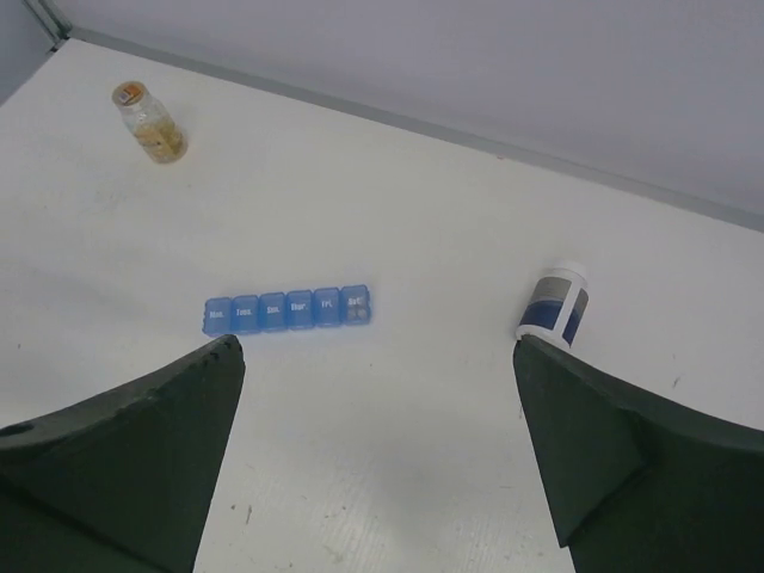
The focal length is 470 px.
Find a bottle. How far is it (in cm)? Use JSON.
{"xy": [147, 118], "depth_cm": 53.9}
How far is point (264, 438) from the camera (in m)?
0.441
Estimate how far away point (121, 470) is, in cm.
8.1
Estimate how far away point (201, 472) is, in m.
0.114
